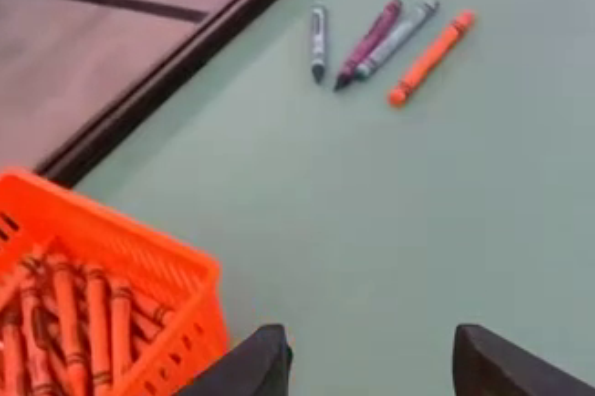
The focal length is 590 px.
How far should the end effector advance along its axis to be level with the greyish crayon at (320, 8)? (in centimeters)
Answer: 32.0 cm
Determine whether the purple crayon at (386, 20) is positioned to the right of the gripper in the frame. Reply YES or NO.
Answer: YES
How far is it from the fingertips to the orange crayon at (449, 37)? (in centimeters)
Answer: 27.3 cm
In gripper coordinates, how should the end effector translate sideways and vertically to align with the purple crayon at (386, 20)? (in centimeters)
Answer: right 3.1 cm; up 6.5 cm
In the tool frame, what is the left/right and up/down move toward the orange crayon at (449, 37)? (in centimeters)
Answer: right 6.5 cm; up 5.6 cm
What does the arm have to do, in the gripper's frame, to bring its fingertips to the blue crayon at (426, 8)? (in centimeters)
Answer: right 5.6 cm; up 7.3 cm; forward 29.4 cm
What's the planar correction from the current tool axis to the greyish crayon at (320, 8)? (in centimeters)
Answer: left 0.9 cm; up 7.4 cm
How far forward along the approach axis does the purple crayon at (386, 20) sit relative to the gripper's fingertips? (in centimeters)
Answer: 29.0 cm
